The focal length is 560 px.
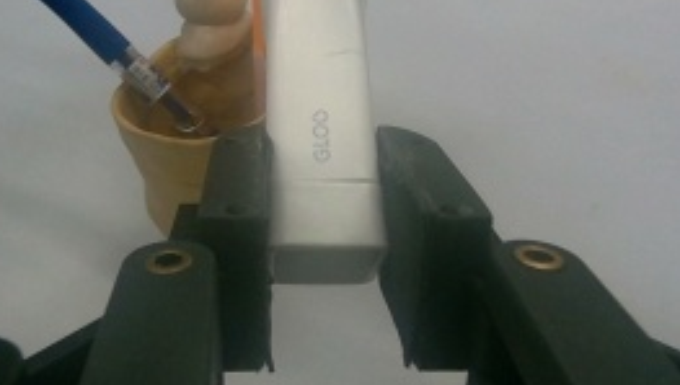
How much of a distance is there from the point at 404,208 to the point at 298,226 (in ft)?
0.05

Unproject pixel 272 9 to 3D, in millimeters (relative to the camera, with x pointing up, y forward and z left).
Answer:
(33, 100, 12)

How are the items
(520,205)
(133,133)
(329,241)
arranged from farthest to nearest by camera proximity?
(520,205) > (133,133) > (329,241)

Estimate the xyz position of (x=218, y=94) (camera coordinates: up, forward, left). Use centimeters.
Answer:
(4.2, 23.5, 5.2)

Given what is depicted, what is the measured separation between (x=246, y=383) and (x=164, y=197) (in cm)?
7.4

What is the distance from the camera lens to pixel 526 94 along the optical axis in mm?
304

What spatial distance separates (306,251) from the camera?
7.8 cm

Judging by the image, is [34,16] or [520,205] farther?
[34,16]

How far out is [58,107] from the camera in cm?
31.8

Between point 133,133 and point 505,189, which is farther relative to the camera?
point 505,189

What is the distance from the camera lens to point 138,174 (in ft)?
0.91

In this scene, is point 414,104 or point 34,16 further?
point 34,16

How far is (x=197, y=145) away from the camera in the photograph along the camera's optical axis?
175 mm

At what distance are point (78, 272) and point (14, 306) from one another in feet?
0.10

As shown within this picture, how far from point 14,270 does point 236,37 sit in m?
0.14

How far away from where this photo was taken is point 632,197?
0.829 ft

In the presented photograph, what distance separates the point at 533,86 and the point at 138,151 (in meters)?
0.21

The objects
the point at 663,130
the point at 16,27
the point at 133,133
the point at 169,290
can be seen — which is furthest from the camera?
the point at 16,27

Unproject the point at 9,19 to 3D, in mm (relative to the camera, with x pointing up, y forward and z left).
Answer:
(132, 398, 251)

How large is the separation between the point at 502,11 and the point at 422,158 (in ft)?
1.03

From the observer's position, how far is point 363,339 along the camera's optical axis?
0.21m

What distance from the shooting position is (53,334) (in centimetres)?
21.4

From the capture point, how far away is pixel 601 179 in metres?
0.26
